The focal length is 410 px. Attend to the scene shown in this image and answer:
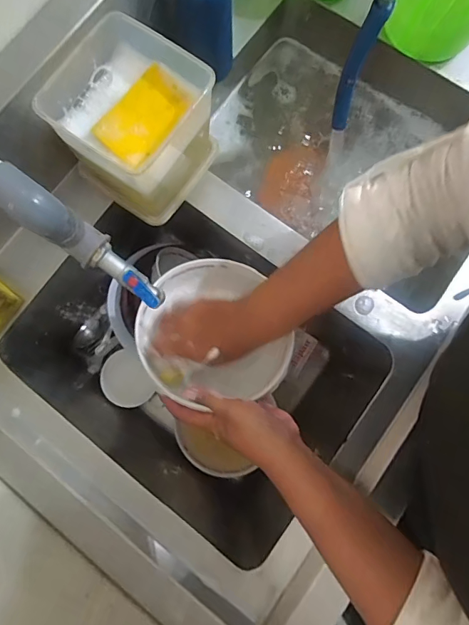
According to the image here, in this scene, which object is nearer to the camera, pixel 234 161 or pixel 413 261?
pixel 413 261

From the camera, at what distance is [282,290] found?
411 millimetres

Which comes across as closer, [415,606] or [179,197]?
[415,606]

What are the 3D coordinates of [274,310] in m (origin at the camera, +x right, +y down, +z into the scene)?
(0.039, -0.005, 0.415)

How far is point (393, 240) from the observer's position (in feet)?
1.101

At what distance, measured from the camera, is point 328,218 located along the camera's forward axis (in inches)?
24.78

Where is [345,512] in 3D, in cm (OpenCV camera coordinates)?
(9.1, 16.4, 37.4)

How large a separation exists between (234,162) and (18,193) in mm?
454

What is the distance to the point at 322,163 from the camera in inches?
25.15

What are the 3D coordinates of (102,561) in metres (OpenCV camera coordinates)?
(-0.147, 0.270, 0.474)

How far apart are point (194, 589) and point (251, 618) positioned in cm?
6.9

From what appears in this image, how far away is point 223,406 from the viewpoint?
1.306ft

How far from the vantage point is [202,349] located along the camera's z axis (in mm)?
419

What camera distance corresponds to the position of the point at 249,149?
633mm

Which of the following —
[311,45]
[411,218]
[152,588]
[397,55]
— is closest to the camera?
[411,218]

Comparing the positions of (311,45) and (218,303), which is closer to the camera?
(218,303)

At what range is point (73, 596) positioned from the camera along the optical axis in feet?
1.365

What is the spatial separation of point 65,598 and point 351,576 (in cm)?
26.3

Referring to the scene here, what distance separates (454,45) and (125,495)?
27.00 inches

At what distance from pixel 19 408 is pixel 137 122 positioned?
363mm

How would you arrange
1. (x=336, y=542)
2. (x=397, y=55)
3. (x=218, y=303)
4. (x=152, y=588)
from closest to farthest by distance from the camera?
(x=336, y=542) → (x=218, y=303) → (x=152, y=588) → (x=397, y=55)

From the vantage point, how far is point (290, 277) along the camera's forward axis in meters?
0.407

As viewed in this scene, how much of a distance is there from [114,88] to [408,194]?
1.090 ft
